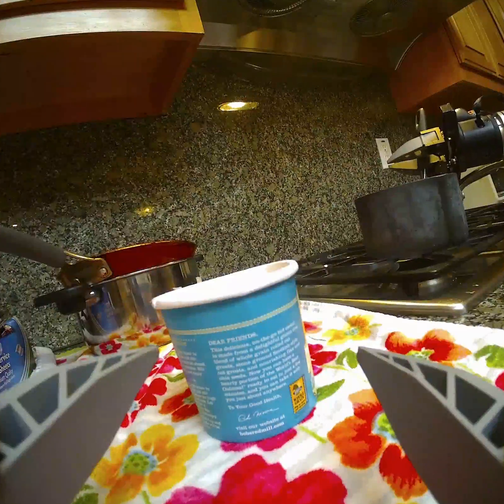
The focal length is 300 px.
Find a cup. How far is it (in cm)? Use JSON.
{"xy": [238, 356], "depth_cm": 14.5}
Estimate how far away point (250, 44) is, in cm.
74.5
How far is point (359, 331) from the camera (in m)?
0.263
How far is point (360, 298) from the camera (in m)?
0.337
